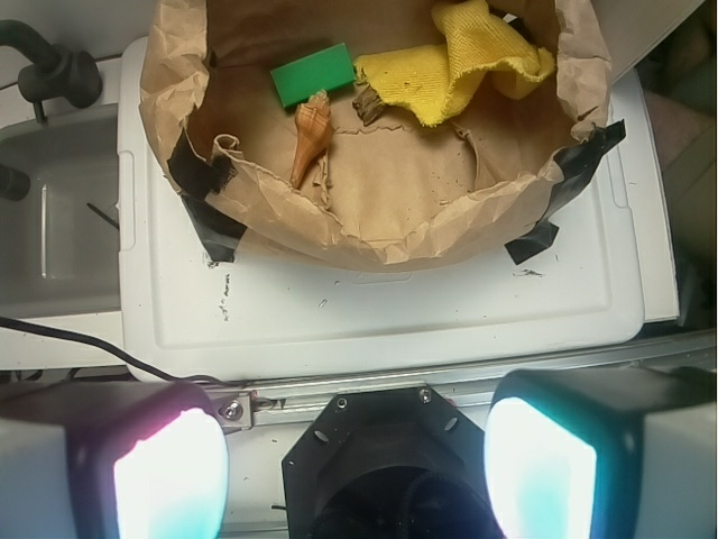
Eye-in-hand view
How far is the shell @ <311, 137> away from the spot at pixel <348, 167>?

Around 4.2 cm, point to point.

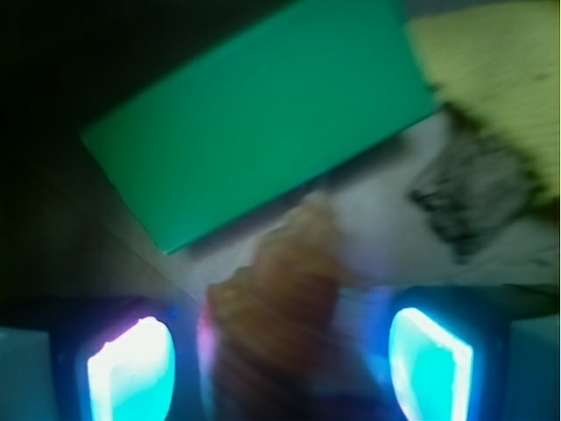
How far is the spot at pixel <27, 187> away from the shell @ <276, 299>?

Around 7.6 cm, point to point.

